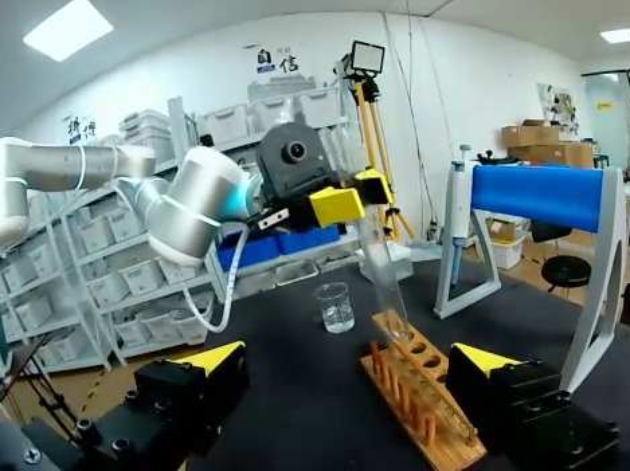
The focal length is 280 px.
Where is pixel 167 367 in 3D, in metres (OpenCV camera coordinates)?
(-0.048, 0.040, 0.073)

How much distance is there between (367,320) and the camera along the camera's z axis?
54.1 centimetres

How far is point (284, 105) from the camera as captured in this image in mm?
1810

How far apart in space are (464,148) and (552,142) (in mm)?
3727

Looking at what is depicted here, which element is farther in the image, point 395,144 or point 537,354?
point 395,144

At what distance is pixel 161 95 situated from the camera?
6.699ft

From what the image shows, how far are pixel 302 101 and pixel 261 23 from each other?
1169mm

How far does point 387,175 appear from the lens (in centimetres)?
214.2

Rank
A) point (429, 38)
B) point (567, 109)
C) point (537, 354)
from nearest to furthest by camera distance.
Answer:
point (537, 354)
point (429, 38)
point (567, 109)

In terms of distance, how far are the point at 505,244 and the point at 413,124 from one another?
146.7cm

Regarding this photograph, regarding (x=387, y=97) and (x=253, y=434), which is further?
(x=387, y=97)

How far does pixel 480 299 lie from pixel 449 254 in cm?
14.1

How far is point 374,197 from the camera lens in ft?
0.66

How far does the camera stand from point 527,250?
2.09 metres

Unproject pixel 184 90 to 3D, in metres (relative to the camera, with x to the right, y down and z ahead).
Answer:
(-1.183, -1.273, 2.078)

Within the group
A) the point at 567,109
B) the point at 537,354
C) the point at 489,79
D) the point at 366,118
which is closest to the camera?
the point at 537,354

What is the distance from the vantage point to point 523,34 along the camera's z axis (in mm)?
2379

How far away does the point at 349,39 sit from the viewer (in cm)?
225.1

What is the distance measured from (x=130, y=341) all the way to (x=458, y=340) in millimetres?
2458

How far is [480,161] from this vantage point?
6.954ft

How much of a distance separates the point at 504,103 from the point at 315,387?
3.81m

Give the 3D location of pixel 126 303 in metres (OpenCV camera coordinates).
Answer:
(-1.464, 0.495, 1.783)
